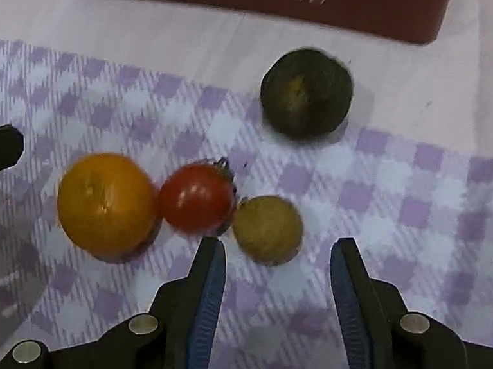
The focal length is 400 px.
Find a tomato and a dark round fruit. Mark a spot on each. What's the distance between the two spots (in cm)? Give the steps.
Tomato: at (198, 194), depth ≈ 14.3 cm
Dark round fruit: at (309, 90), depth ≈ 15.5 cm
Gap across the image ≈ 5.7 cm
Depth gap = 15.5 - 14.3 = 1.2 cm
Total distance = √(gap across the image² + depth gap²) = √(5.7² + 1.2²) = 5.8 cm
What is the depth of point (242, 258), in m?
0.153
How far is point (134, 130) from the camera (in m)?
0.183
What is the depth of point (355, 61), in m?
0.190
